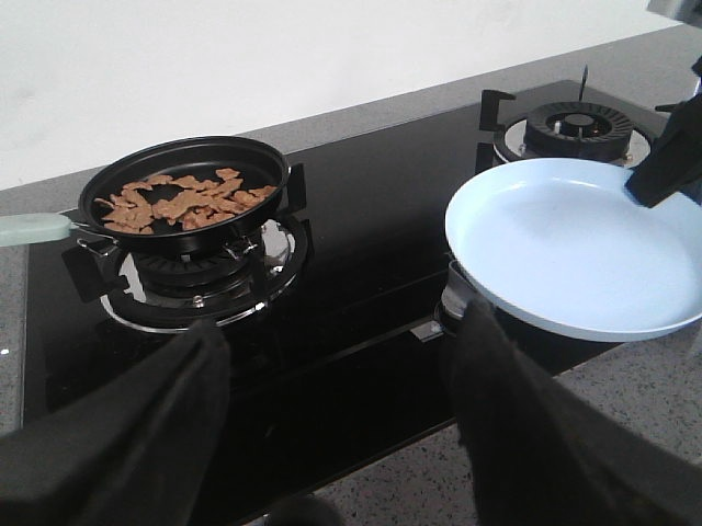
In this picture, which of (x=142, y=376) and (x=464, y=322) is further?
(x=464, y=322)

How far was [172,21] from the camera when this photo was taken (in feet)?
2.06

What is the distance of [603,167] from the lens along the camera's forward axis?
1.416 feet

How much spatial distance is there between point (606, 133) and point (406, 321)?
0.34 metres

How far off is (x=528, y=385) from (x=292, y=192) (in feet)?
1.45

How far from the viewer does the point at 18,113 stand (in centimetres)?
60.9

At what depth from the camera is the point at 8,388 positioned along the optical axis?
394 millimetres

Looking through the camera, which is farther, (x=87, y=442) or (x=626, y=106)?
(x=626, y=106)

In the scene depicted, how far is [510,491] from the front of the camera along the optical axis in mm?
90

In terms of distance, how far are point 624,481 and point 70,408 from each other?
74mm

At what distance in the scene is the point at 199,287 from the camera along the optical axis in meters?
0.44

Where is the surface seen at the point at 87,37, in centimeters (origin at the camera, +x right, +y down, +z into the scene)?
(-29.2, -22.2, 59.9)

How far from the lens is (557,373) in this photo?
36.6cm

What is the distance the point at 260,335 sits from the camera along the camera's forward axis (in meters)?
0.41

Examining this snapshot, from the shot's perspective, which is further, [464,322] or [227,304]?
[227,304]

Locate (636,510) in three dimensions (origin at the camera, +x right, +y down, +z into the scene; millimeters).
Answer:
(33, 31, 62)

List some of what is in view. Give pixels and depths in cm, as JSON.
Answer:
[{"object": "black frying pan", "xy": [207, 243], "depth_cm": 39.4}, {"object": "plate", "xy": [570, 241], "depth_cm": 39.7}, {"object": "meat", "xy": [182, 197], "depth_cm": 45.3}]

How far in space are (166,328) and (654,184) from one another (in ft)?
1.26
